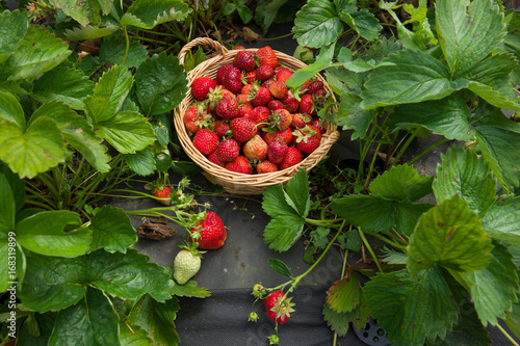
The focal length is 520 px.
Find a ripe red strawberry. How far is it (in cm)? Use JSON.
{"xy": [209, 232], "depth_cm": 67.0}
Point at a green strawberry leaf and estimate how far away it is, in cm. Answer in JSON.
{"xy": [409, 80], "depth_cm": 54.4}
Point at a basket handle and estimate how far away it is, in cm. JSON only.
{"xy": [201, 43], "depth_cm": 74.2}
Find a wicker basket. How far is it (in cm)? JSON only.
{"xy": [217, 170], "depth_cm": 67.0}
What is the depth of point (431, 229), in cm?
47.2
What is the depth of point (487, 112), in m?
0.563
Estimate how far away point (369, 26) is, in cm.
66.8
